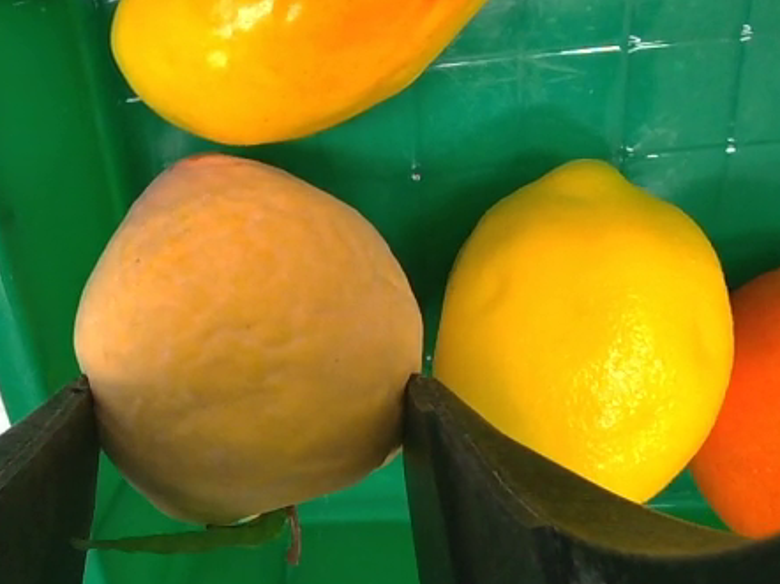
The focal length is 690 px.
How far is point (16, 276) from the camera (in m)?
0.141
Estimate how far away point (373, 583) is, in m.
0.211
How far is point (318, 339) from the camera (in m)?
0.125
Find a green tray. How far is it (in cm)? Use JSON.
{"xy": [669, 39], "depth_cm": 16.4}
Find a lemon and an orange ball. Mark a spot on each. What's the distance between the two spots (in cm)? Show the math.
Lemon: pixel (588, 339), depth ≈ 13.8 cm
Orange ball: pixel (772, 468), depth ≈ 14.5 cm
Offset in the image plane ≈ 5.1 cm
Depth offset = 14.5 - 13.8 = 0.7 cm
Straight-line distance = √(offset in the image plane² + depth offset²) = √(5.1² + 0.7²) = 5.1 cm
